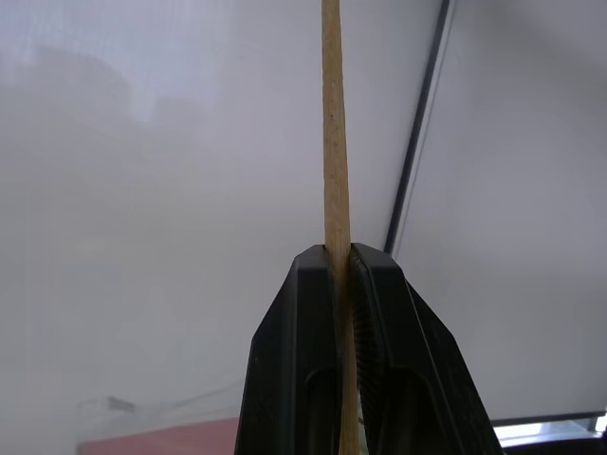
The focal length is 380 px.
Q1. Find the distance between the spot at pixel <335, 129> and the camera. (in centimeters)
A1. approximately 10.0 centimeters

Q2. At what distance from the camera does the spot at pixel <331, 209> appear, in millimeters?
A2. approximately 98 millimeters

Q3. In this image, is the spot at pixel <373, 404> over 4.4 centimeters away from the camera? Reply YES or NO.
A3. YES

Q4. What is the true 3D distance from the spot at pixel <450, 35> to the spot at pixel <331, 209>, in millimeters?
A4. approximately 861 millimeters

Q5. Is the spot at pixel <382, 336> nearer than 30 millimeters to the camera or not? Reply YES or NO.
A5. NO

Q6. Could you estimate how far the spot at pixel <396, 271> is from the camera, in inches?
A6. approximately 3.0 inches

